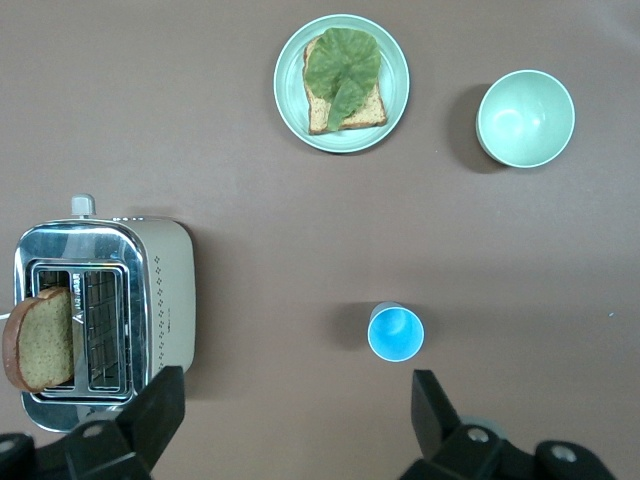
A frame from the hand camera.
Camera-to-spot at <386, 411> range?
63.0 cm.
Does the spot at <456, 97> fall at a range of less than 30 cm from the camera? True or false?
False.
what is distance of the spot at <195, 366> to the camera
62.6 cm.
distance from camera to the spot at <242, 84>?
59.3 cm.
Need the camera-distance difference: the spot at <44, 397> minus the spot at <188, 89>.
-14.3 cm.
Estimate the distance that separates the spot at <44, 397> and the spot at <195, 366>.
21.3 cm.
